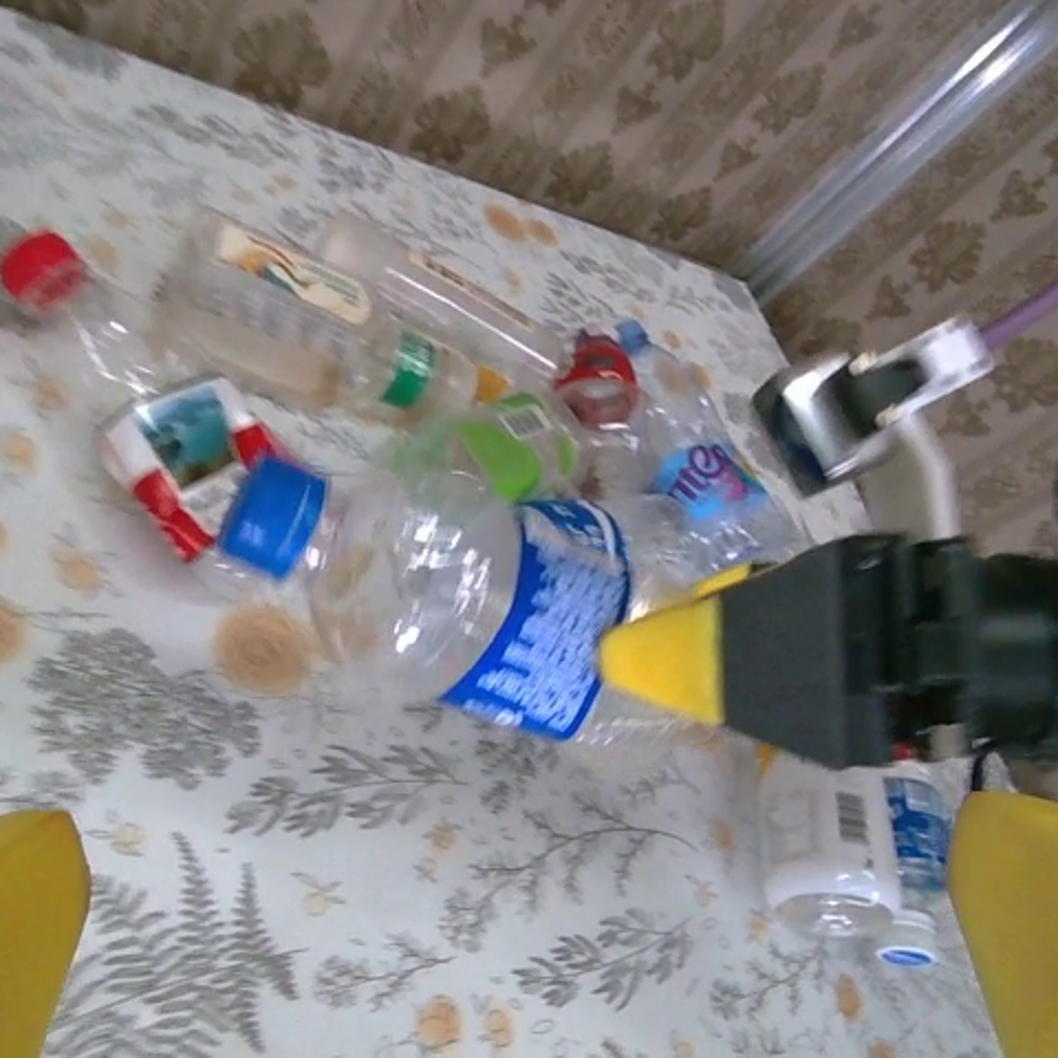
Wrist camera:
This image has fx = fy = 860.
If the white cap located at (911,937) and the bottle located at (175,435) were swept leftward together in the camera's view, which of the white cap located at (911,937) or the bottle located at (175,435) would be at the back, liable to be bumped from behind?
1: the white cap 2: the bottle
1
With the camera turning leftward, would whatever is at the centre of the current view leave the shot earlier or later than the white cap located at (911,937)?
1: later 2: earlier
1
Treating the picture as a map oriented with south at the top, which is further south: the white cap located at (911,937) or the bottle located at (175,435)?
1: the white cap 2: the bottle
2
